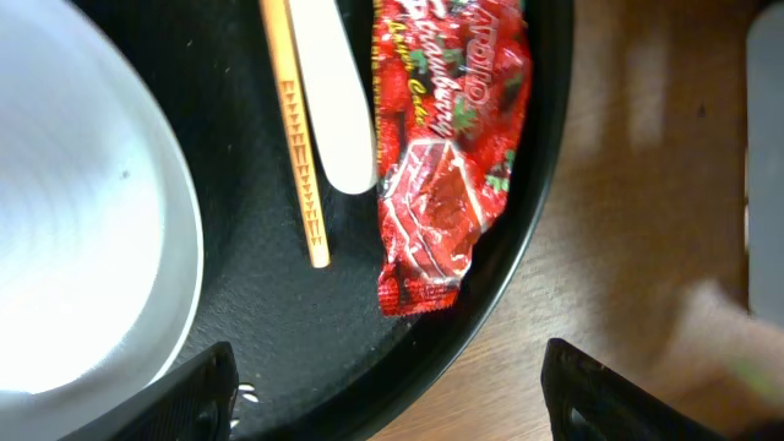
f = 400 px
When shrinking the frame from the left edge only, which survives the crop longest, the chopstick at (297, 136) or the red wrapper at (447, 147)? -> the red wrapper
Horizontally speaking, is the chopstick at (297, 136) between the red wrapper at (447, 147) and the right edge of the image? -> no
